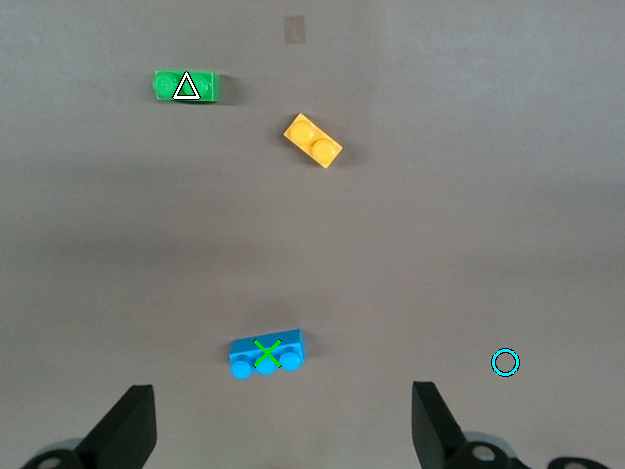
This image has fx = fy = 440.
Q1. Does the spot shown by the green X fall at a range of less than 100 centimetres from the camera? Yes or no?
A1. Yes

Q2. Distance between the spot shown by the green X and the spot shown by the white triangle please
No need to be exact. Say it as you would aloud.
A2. Thirty-three centimetres

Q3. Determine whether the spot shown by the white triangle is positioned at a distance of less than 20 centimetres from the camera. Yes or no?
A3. No

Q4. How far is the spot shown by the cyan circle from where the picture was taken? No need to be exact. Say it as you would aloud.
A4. Sixty-two centimetres

